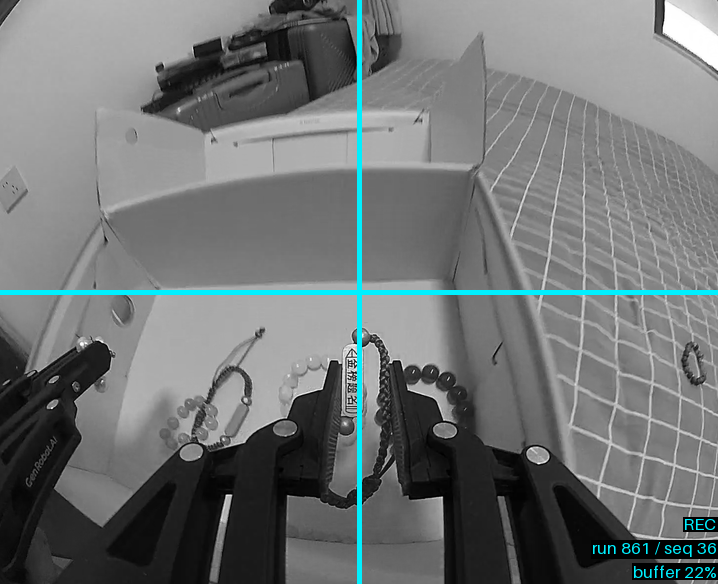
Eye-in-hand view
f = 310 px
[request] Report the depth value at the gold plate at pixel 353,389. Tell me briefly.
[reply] I'd say 11.5 centimeters.
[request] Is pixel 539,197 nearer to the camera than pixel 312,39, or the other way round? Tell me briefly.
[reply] Pixel 539,197, I think.
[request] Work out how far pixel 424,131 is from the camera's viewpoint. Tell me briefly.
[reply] Estimated at 38.1 centimeters.
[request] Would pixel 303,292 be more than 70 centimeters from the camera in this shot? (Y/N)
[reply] N
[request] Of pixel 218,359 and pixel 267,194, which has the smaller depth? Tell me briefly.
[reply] Pixel 267,194 is closer.
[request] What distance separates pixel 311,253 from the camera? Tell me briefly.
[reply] 25.7 centimeters from the camera.
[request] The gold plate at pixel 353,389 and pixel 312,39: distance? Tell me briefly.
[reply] My estimate is 97.4 centimeters.
